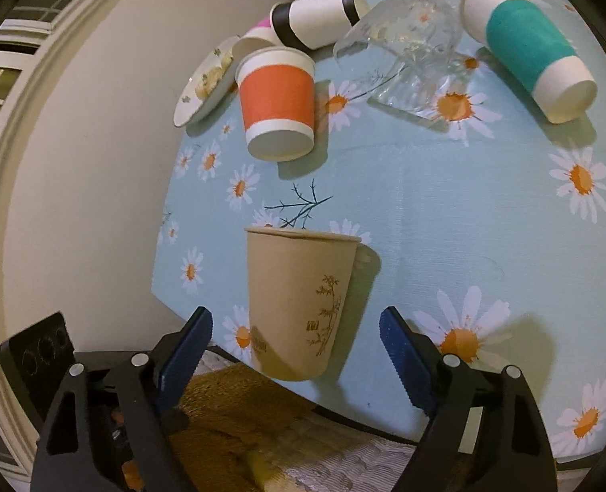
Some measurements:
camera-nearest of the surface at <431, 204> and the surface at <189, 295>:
the surface at <431, 204>
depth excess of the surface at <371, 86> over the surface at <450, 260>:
2 in
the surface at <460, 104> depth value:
5 in
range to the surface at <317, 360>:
5 in
